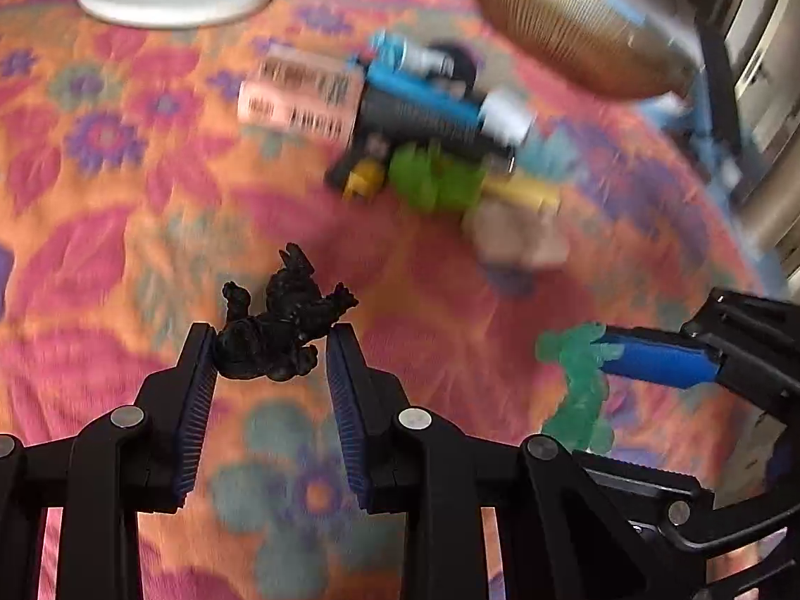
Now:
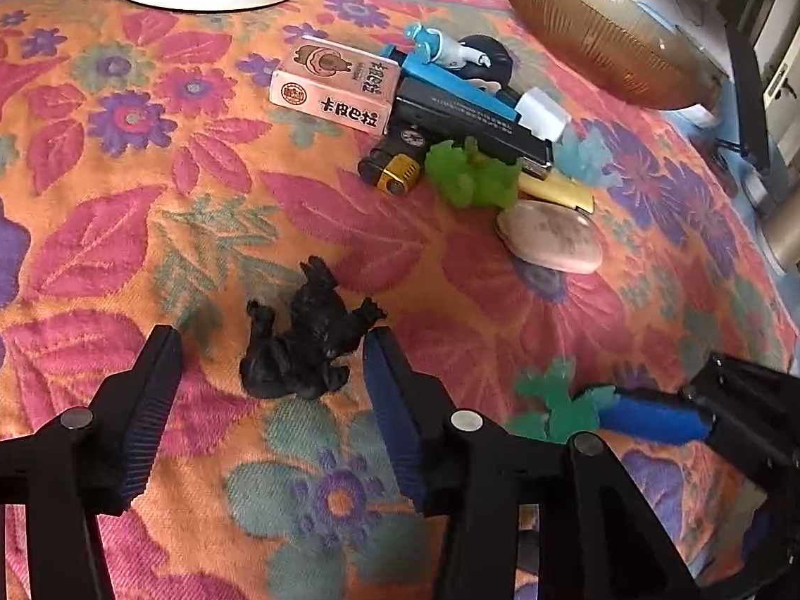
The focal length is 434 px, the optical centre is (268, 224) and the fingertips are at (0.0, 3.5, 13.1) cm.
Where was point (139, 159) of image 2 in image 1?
[114, 177]
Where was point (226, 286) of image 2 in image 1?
[201, 297]
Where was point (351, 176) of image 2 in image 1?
[319, 185]
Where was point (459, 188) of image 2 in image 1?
[423, 192]
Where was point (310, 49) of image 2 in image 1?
[276, 61]
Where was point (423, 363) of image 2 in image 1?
[386, 360]
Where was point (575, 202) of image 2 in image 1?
[541, 200]
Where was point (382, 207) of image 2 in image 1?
[349, 214]
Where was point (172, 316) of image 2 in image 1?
[151, 328]
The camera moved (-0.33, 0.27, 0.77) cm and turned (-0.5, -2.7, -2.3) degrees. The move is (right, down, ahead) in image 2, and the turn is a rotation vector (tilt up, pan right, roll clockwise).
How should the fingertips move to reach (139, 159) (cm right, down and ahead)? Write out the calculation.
Match in image 1: (114, 177)
Lens distortion: small
Corrected for the turn = (114, 177) rotated by (0.5, 2.7, 2.3) degrees = (139, 168)
Shift in y = 168 − 159 = 9 px, too small to triangulate
Depth by eye ≈ 16.6 cm
Right of the camera ≈ -5.1 cm
Down from the camera ≈ -2.6 cm
Offset = (right, down, depth) − fingertips = (-5.1, -2.6, 16.6) − (0.0, 3.5, 13.1) = (-5.1, -6.1, 3.5) cm
Between the fingers? no
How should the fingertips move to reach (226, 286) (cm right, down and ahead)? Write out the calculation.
Match in image 1: (201, 297)
Lens distortion: small
Corrected for the turn = (201, 297) rotated by (0.5, 2.7, 2.3) degrees = (219, 290)
Shift in x = 219 − 226 = -7 px, too small to triangulate
Depth by eye ≈ 13.8 cm
Right of the camera = (x − centre x) × depth ÷ focal length = (226 − 268) × 13.8 ÷ 434 = -1.3 cm
Down from the camera = (y − centre y) × depth ÷ focal length = (286 − 224) × 13.8 ÷ 434 = 2.0 cm
Offset = (right, down, depth) − fingertips = (-1.3, 2.0, 13.8) − (0.0, 3.5, 13.1) = (-1.3, -1.5, 0.7) cm
Between the fingers? maybe
